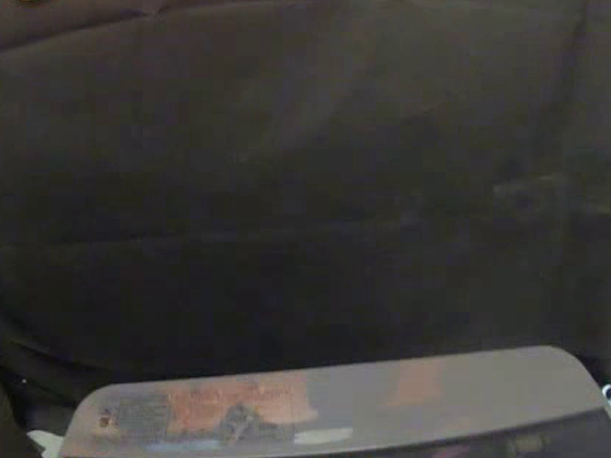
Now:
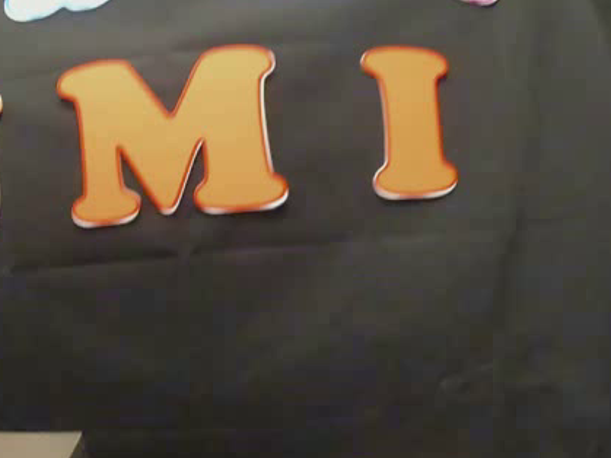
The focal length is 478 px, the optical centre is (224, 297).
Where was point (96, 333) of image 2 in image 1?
[53, 126]
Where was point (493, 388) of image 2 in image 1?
[557, 208]
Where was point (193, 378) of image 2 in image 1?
[172, 172]
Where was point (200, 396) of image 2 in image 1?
[183, 194]
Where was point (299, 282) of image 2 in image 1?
[302, 42]
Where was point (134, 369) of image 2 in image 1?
[101, 166]
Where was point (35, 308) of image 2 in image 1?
out of view
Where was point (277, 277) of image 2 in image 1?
[272, 37]
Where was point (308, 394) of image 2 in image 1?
[321, 191]
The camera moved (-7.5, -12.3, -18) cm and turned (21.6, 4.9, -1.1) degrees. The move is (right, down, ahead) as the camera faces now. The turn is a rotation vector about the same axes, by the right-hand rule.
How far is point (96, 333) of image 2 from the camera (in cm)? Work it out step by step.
In image 1: (53, 126)
Lens distortion: too large to triangulate
Estimated depth: about 86.7 cm
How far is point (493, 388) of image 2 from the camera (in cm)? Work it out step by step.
In image 1: (557, 208)
Lens distortion: too large to triangulate
Estimated depth: about 87.0 cm
